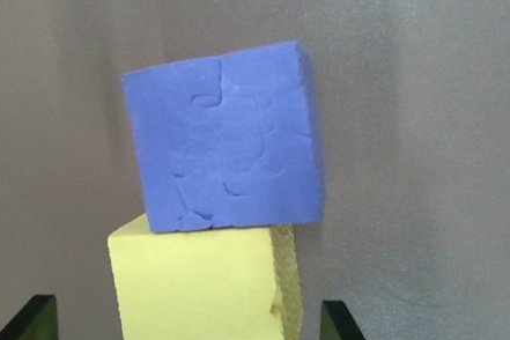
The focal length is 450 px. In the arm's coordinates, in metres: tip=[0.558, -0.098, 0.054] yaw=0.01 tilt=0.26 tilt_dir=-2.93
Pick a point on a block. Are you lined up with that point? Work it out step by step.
Block: pixel (209, 298)
Where the gripper would land: (189, 322)
Offset right in the image: about 0.007 m
Offset up in the image: about 0.010 m
Image right, in the arm's axes = (cos(yaw), sin(yaw)) = (cos(0.01), sin(0.01)) = (1.000, 0.010)
Image up, in the arm's axes = (-sin(yaw), cos(yaw)) = (-0.010, 1.000)
Move = offset right * image right + offset up * image up = 0.007 * (1.000, 0.010) + 0.010 * (-0.010, 1.000) = (0.007, 0.010) m
New position = tip + move = (0.558, -0.098) + (0.007, 0.010) = (0.565, -0.088) m
Length of the move = sqrt(0.007^2 + 0.010^2) = 0.012 m
Lined up (within 0.02 m)? 0.012 < 0.02, so yes
